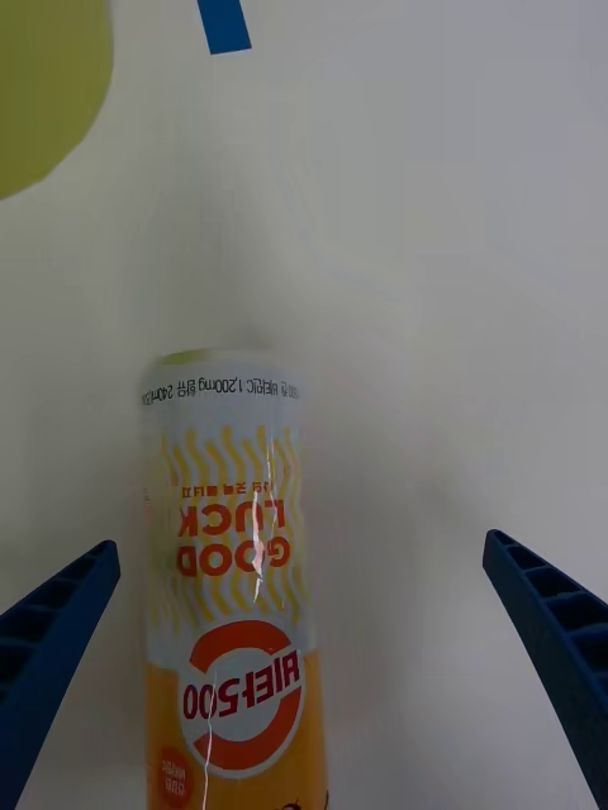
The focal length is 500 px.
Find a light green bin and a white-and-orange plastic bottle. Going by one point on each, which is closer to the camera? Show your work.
Light green bin: at (44, 89), depth ≈ 20.3 cm
White-and-orange plastic bottle: at (234, 570), depth ≈ 13.0 cm
Comparison: 13.0 < 20.3
Closer: white-and-orange plastic bottle
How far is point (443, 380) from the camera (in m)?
0.199
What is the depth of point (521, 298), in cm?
20.8
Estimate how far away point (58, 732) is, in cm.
16.7
